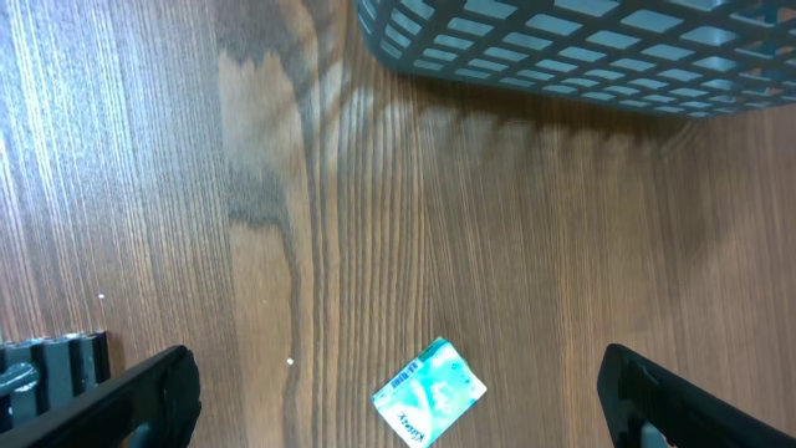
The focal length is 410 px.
Compared with the jaws, is the packet at (429, 393) on the left or the right? Tell me briefly. Answer: Right, that's it.
Ignoring left-right and up-down, how far ahead of the fingers along the gripper's pointing direction is the packet at (429, 393)? Measure in centimeters. Tell me briefly. Answer: Still 14.8 cm.
From the hand camera, give the packet at (429, 393)'s vertical offset from the gripper centerline. Measure in centimeters. Tell me briefly. Answer: Estimate: 17.8 cm down.
